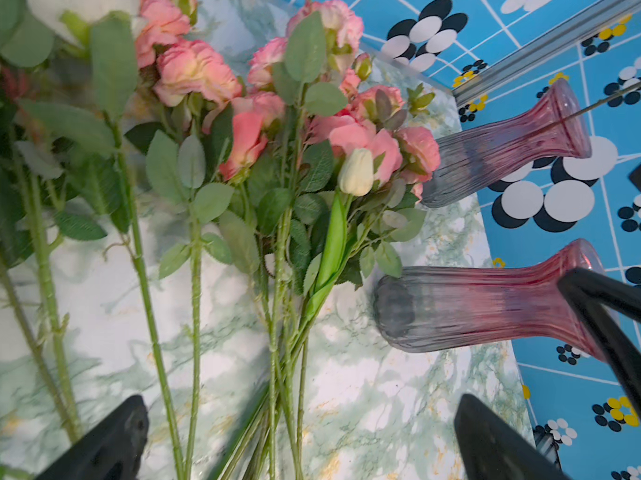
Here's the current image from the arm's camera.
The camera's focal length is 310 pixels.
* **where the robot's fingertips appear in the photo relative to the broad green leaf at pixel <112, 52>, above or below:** below
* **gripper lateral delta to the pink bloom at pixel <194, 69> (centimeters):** left 8.3
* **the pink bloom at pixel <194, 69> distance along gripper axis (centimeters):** 22.7
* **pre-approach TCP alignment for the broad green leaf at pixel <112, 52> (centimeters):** left 11.9; up 9.4
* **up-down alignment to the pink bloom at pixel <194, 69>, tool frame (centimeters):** up 8.4
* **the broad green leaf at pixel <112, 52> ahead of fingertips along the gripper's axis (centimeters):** 17.0
